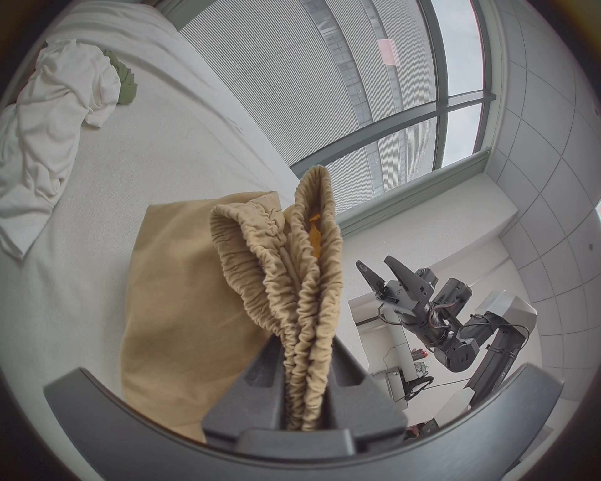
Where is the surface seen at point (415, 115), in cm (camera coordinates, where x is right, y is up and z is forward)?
(98.9, 107.5, 98.2)

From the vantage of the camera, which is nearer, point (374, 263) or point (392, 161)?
point (392, 161)

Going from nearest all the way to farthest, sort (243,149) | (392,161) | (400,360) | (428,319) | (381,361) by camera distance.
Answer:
(428,319)
(243,149)
(392,161)
(400,360)
(381,361)

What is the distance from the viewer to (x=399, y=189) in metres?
1.57

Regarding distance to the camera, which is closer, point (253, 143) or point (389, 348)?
point (253, 143)

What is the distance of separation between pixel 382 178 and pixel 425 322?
1665mm

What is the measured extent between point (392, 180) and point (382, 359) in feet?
7.82

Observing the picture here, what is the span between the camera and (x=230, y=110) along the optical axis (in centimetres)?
52.7

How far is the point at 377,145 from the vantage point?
120.6 centimetres

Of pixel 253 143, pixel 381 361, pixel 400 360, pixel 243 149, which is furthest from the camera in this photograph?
pixel 381 361

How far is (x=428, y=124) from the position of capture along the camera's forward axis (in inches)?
41.28

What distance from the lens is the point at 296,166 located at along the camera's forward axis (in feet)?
4.41

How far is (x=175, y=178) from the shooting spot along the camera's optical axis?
0.691ft

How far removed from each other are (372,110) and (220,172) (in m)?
1.40

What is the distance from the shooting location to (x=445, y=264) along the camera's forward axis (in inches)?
60.32

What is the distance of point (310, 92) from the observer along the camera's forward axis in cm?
87.8

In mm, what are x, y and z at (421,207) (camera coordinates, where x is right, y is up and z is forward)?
(1517, 409, 1712)

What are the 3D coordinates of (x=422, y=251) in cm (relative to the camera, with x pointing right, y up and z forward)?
(139.4, -13.0, 157.0)

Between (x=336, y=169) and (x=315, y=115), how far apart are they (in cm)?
49.9

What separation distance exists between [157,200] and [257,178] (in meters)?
0.36

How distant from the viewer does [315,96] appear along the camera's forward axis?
0.91 m

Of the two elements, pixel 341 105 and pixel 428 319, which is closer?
pixel 428 319

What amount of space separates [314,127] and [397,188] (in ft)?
3.70
